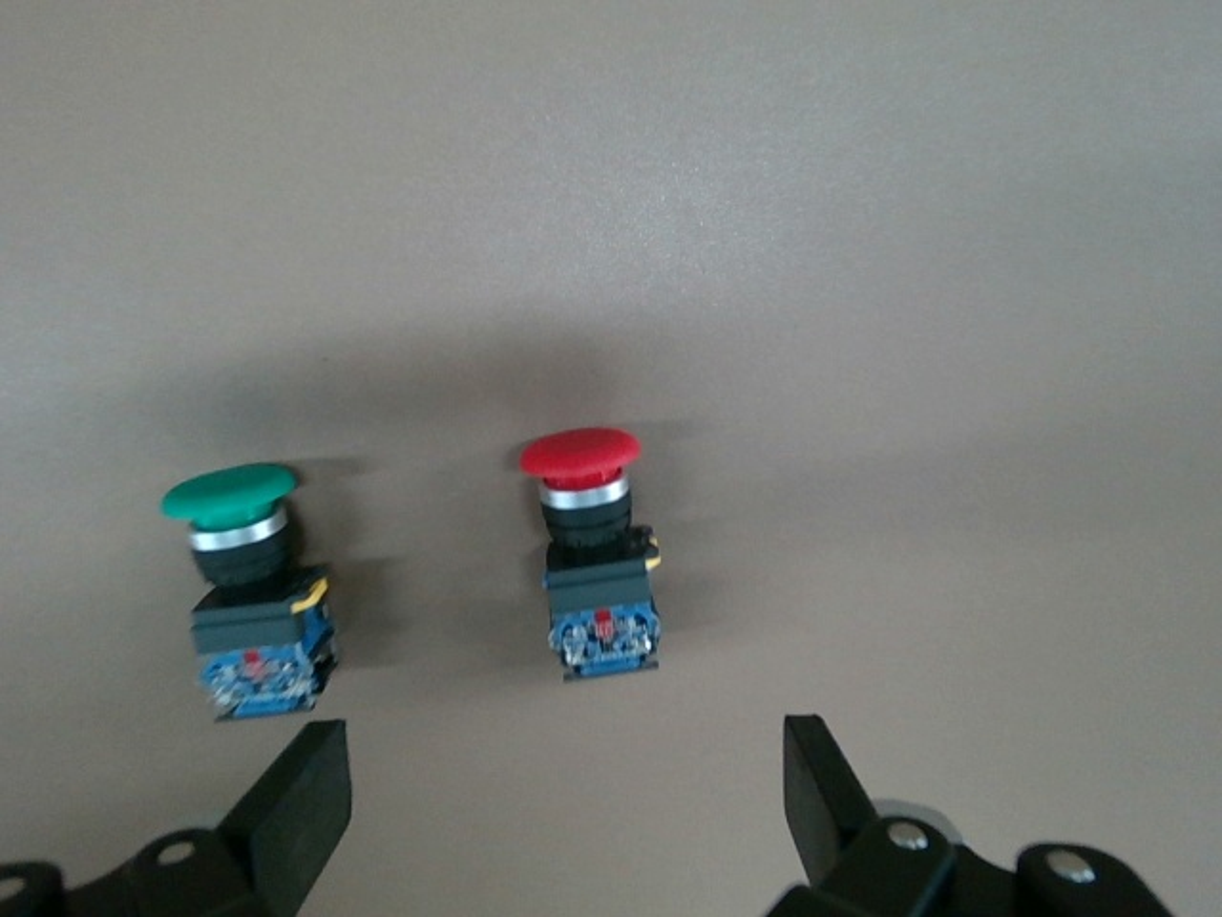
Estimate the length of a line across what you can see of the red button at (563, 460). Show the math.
Physical size ≈ 3.8 cm
Endpoints: (522, 468), (641, 448)
Apparent size = √((641 - 522)² + (468 - 448)²) = 121 px
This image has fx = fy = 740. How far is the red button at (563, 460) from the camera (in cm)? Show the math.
Depth = focal length · physical size / apparent size = 740 · 3.8 / 121 = 23.2 cm
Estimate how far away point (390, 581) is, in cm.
26.2
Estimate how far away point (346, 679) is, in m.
0.27
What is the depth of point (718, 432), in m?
0.26
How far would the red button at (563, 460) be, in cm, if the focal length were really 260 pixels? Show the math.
Depth = focal length · physical size / apparent size = 260 · 3.8 / 121 = 8.2 cm
